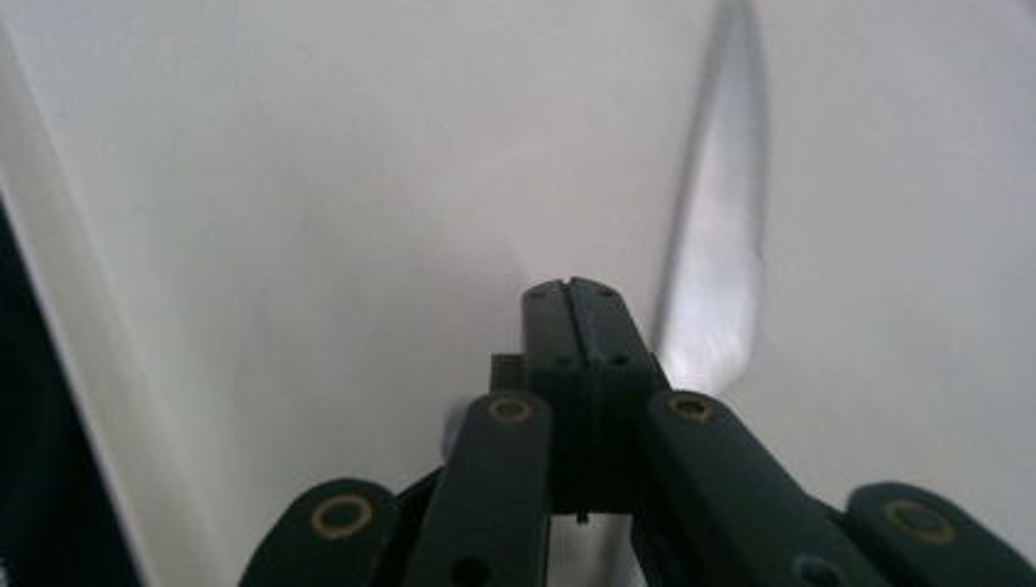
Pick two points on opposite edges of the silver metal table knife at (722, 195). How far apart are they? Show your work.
Actual size ≈ 2.0 cm
Edges: (682, 188), (764, 203)
Size in the image = √((764 - 682)² + (203 - 188)²) = 83 px
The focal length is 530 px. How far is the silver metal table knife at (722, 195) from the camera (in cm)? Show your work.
Depth = focal length · actual size / size in the image = 530 · 2.0 / 83 = 12.8 cm
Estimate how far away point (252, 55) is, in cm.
14.9
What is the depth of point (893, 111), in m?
0.13
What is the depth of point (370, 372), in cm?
13.7
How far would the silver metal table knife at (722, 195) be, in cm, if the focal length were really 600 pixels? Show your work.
Depth = focal length · actual size / size in the image = 600 · 2.0 / 83 = 14.5 cm
